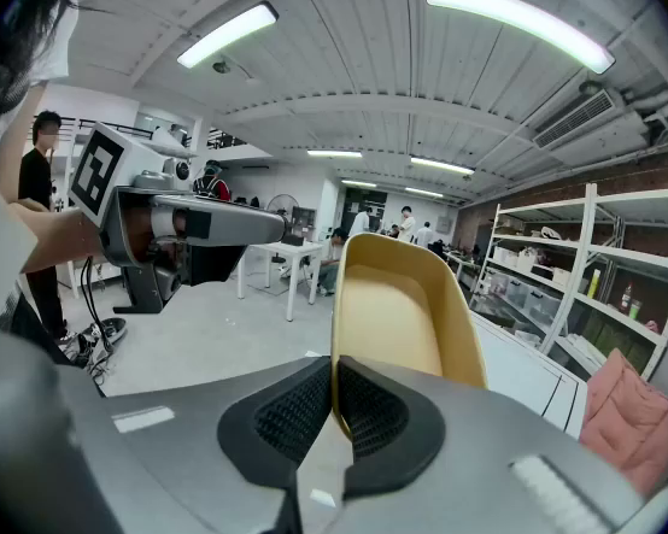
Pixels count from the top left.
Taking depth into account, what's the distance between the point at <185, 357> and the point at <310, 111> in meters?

3.43 m

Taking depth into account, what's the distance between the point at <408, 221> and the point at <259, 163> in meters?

5.47 m

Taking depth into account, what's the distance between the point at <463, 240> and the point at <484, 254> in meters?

2.15 m

